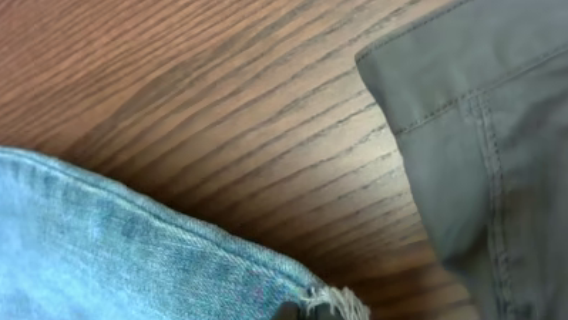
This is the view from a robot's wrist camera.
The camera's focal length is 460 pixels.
I need to know which is nearer the camera, the spot at x=395, y=179 or the spot at x=516, y=208.
Answer:
the spot at x=516, y=208
how far away is the spot at x=350, y=140 from the camera in this shot
Answer:
20.2cm
From this vantage point, how far off is the spot at x=249, y=49?
Answer:
21.8cm
